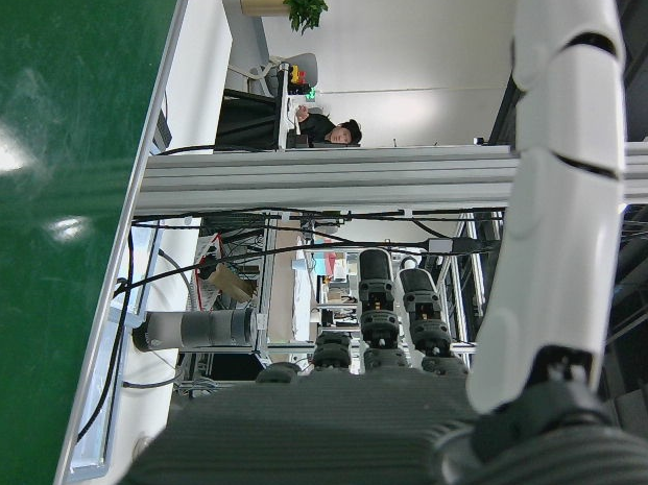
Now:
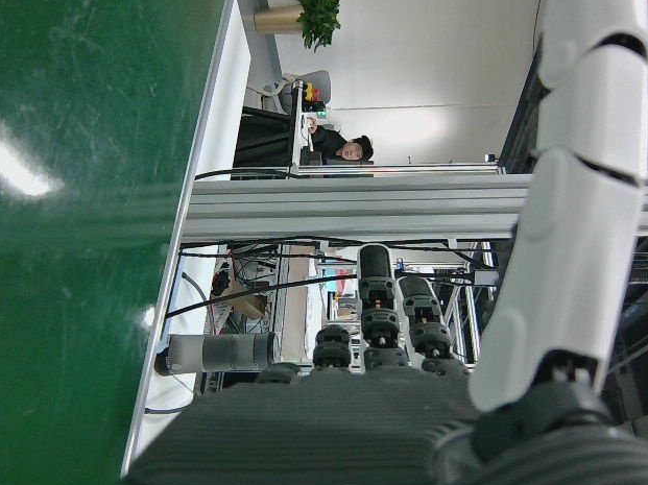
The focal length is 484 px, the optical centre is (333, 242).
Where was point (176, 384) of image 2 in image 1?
[158, 360]
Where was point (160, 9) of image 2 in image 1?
out of view
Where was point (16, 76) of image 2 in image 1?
out of view
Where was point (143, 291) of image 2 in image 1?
[92, 249]
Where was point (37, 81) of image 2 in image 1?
out of view
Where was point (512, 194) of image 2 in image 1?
[464, 165]
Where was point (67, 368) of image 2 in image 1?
[10, 310]
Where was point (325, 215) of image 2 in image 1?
[285, 187]
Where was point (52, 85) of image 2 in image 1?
out of view
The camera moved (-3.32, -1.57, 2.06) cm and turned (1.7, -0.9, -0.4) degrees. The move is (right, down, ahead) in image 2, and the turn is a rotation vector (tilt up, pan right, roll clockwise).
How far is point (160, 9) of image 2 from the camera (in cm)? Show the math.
Match in image 1: out of view, so can't triangulate
Depth by eye ≈ 29.5 cm
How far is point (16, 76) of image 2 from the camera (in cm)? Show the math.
Match in image 1: out of view, so can't triangulate
Depth by eye ≈ 17.1 cm
